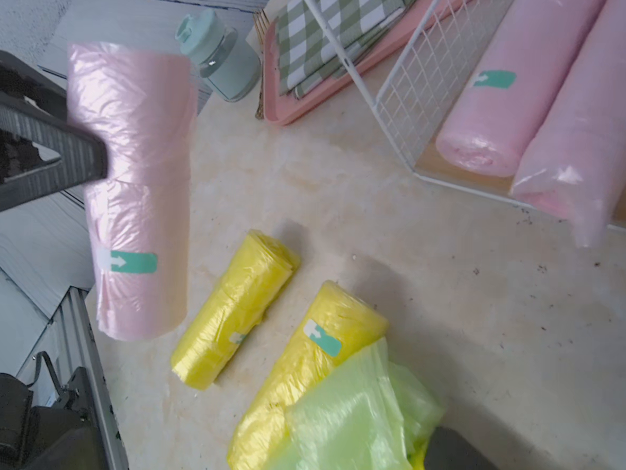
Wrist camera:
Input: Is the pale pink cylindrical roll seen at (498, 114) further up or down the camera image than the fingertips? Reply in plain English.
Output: In the camera image, the pale pink cylindrical roll seen at (498, 114) appears further up.
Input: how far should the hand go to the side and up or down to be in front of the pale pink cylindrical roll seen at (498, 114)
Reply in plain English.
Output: Adjust 132 mm to the right and 55 mm up.
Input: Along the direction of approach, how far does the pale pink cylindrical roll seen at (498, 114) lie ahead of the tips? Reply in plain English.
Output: Around 148 mm to go.
